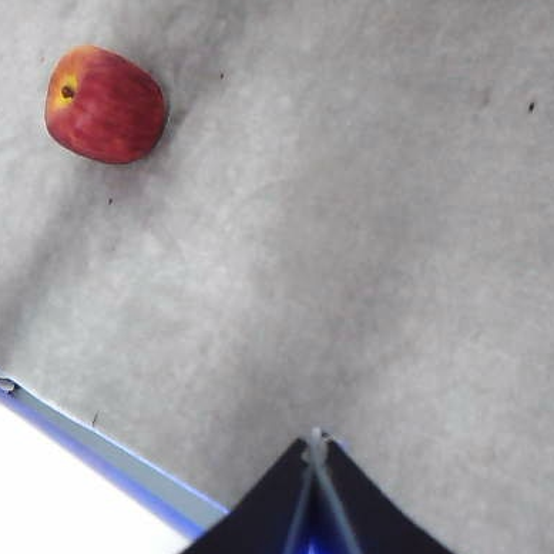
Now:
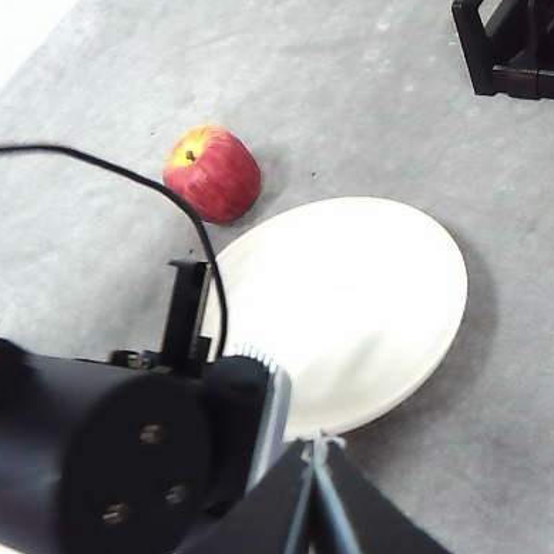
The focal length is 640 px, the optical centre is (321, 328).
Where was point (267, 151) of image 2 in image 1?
[165, 56]
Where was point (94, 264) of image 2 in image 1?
[18, 234]
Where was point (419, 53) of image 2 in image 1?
out of view
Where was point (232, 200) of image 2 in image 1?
[132, 134]
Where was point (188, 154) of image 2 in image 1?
[66, 91]
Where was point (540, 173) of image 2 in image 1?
[486, 19]
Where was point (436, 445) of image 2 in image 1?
[409, 399]
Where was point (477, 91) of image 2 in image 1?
out of view
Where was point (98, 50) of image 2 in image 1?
out of view
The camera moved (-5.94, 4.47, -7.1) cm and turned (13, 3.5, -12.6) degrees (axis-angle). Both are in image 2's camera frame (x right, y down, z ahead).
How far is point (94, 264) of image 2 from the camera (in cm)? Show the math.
Same point in image 1: (18, 234)
Lens distortion: small
Without the rotation = (18, 234) rotated by (-13, -3.5, 12.6) degrees = (-12, 309)
Parallax in x = -12 − 94 = -106 px
Pixels from centre = -12 − 321 = -333 px
Depth = (focal length × move right − pixels from centre × move ahead) / parallax = (640 × (-5.94) − (-333) × (-7.1)) / (-106) = (-3801.6 − 2364.3) / (-106) = -6165.9 / (-106) = 58.2 cm
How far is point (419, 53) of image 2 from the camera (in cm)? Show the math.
Same point in image 1: out of view, so can't triangulate
Estimated depth ≈ 54.4 cm
